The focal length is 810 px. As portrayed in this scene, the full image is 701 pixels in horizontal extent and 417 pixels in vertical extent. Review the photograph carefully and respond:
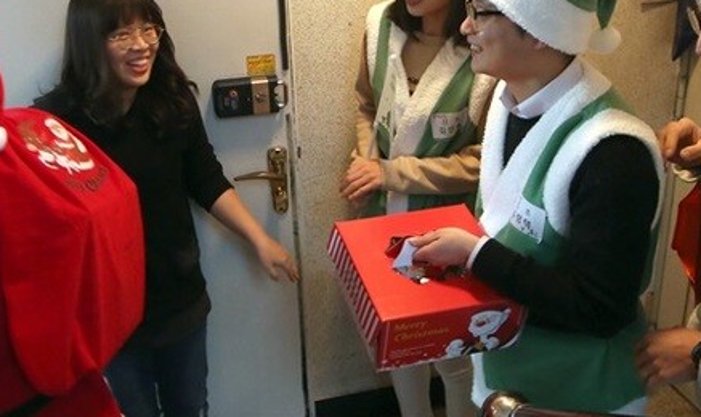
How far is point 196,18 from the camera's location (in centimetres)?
204

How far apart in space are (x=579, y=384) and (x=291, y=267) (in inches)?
35.5

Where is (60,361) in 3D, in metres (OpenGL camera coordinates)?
(-0.45, -0.24, -1.25)

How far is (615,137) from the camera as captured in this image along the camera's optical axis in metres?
1.39

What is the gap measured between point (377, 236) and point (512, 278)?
1.27ft

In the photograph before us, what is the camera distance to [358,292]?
1627 millimetres

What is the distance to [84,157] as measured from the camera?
4.72 feet

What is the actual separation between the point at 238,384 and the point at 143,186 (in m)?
0.76

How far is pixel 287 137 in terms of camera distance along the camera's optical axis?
220 cm

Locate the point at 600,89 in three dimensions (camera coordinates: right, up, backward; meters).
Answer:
(0.46, 0.22, -1.49)

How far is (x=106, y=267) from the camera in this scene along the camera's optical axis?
1353mm

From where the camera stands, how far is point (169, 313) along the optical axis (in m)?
2.07

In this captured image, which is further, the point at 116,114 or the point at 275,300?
the point at 275,300

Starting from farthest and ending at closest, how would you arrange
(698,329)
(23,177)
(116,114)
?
1. (116,114)
2. (698,329)
3. (23,177)

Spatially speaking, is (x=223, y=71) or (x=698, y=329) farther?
(x=223, y=71)

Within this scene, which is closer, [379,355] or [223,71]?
[379,355]

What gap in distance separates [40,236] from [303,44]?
47.3 inches

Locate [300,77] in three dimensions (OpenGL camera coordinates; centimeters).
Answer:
(-14, 37, -226)

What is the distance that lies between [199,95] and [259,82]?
16 centimetres

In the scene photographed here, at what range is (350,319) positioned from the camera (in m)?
2.58

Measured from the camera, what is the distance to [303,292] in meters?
2.45

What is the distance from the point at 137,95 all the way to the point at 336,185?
69cm

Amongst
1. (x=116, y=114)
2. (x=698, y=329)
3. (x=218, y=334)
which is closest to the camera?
(x=698, y=329)
